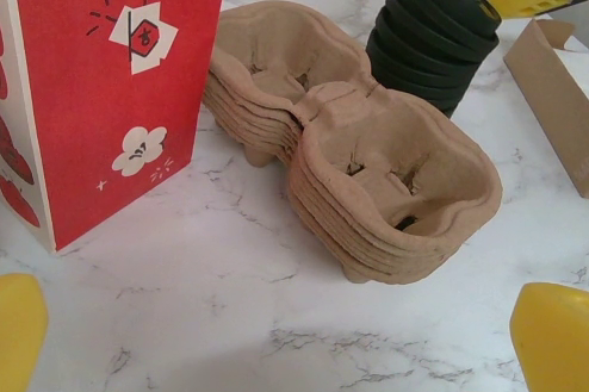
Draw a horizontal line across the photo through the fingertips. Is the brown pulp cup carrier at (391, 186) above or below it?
above

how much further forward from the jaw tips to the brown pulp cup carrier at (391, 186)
188 millimetres

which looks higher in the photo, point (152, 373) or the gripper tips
the gripper tips

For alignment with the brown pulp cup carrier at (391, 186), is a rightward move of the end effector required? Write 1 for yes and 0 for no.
1

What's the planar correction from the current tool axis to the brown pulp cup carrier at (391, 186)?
71 millimetres right; 93 millimetres down

